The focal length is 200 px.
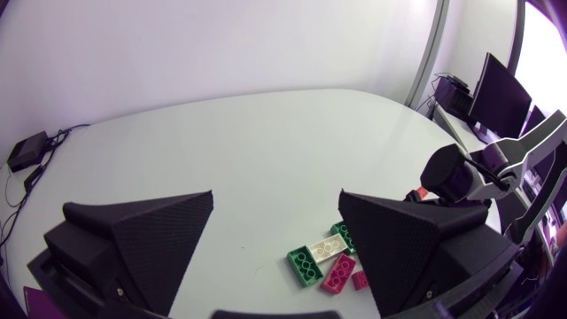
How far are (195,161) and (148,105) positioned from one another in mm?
330

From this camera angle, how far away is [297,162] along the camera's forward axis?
46.9cm

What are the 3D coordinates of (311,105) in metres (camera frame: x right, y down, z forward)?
(0.133, -0.136, 0.702)

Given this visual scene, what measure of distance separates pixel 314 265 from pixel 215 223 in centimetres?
18.1

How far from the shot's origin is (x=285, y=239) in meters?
0.317

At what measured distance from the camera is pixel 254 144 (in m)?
0.502

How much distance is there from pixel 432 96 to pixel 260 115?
135.6 cm

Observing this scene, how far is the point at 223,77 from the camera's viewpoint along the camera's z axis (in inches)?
25.41

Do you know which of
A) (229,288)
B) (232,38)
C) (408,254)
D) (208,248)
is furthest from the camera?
(232,38)

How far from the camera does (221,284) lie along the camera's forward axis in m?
0.241

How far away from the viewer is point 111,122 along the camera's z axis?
50.0 centimetres

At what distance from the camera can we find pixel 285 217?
0.352 meters

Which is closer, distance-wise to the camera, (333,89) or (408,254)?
(408,254)

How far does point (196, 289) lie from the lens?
0.227 meters

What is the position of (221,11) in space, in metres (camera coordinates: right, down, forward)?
(-0.156, -0.398, 0.494)

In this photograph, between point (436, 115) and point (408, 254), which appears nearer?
point (408, 254)

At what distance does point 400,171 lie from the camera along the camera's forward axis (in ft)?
1.581

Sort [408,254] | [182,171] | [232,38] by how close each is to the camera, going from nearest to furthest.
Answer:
1. [408,254]
2. [182,171]
3. [232,38]

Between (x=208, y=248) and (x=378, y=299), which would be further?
(x=208, y=248)

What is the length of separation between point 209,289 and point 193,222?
0.238 meters

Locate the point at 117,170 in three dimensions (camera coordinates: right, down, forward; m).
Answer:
(-0.372, 0.063, 0.369)

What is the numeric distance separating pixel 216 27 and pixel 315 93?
46.6 centimetres

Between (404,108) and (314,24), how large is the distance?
0.605 m
